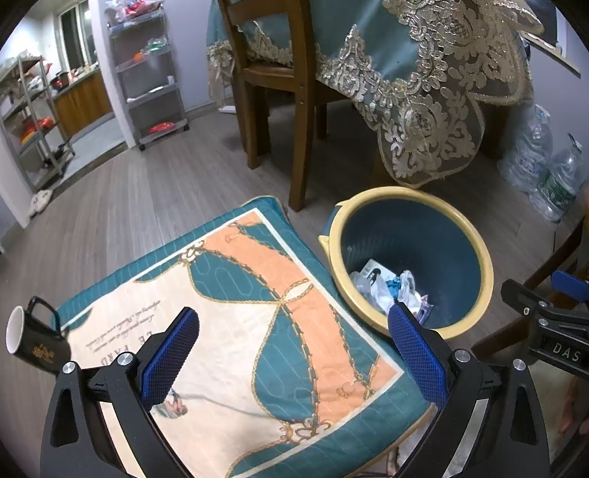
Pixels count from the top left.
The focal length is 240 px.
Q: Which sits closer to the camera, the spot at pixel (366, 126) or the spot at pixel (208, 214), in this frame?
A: spot at pixel (208, 214)
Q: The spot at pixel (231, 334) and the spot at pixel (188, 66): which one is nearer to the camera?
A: spot at pixel (231, 334)
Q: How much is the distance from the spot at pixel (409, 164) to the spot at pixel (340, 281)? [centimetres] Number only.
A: 22.8
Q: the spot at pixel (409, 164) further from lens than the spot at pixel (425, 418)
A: Yep
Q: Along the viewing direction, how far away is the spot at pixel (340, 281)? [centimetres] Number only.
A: 26.7
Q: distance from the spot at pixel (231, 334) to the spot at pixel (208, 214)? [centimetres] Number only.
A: 55.5
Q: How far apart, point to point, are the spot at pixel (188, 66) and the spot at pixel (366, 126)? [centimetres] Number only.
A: 117.2
